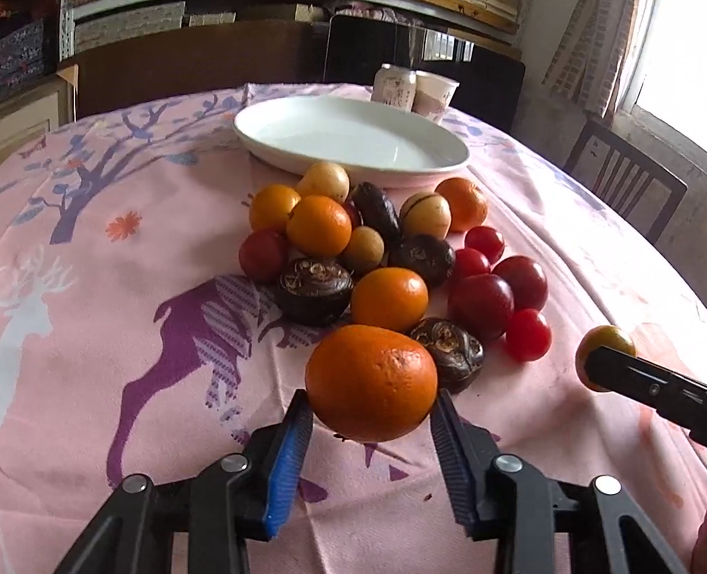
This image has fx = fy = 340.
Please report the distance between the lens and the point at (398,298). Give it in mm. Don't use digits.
One hundred sixty-two millimetres.

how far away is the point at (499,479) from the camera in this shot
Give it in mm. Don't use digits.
Sixty-seven millimetres.

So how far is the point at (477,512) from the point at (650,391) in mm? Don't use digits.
One hundred fourteen millimetres.

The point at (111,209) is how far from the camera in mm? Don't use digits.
Two hundred thirty millimetres.

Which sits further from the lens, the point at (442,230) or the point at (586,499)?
The point at (442,230).

